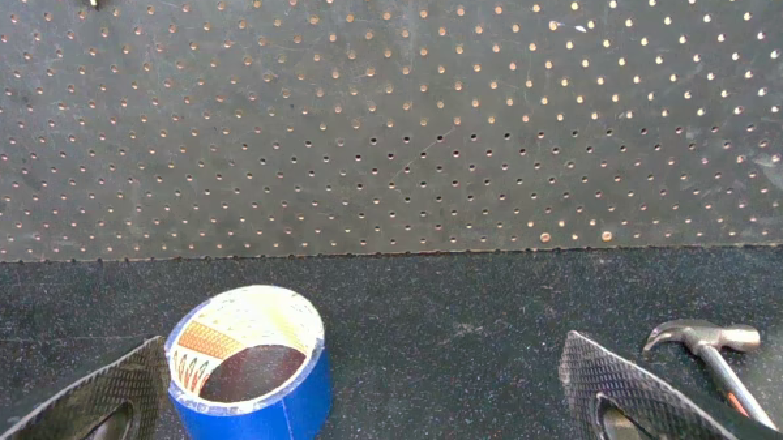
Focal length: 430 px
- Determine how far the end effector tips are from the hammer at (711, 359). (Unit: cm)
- 26.6 centimetres.
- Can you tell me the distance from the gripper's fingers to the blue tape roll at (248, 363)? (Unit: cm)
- 21.2 centimetres.
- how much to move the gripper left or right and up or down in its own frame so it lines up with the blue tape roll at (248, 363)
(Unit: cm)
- Left 8.0 centimetres, down 15.1 centimetres.
